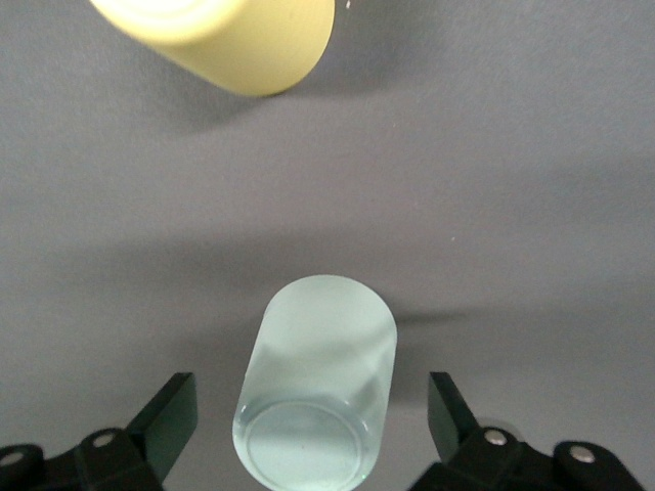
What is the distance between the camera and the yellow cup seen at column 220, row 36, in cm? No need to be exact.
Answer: I'd say 11cm.
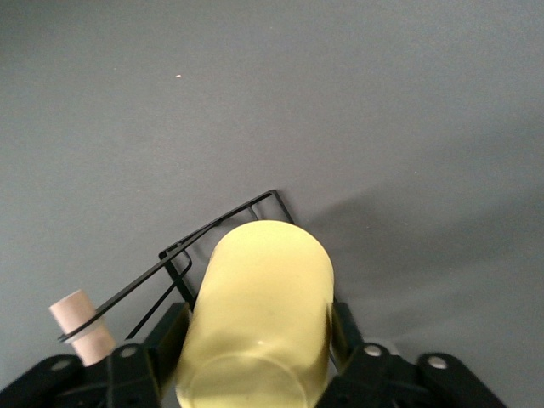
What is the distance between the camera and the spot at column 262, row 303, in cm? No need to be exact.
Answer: I'd say 13cm.
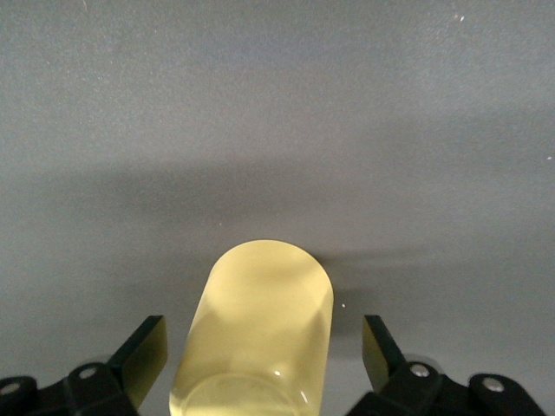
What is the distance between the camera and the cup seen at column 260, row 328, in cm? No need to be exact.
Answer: I'd say 13cm.
